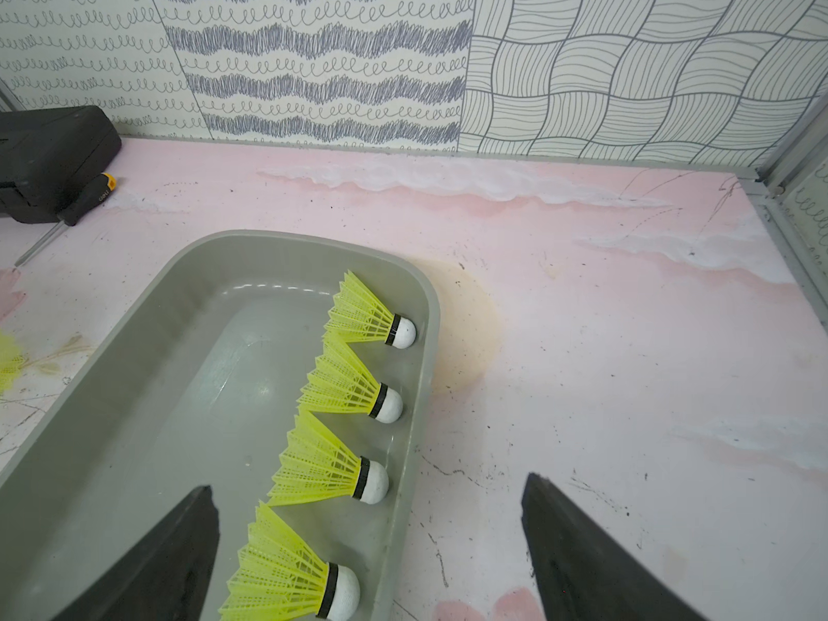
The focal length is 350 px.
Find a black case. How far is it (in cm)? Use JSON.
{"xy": [11, 162], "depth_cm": 45.1}
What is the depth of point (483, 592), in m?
0.221
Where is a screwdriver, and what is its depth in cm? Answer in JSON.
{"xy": [94, 192], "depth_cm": 47.8}
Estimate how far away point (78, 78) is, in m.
0.571
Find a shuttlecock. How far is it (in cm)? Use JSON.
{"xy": [363, 320], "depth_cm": 29.6}
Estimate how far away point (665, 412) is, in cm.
27.4
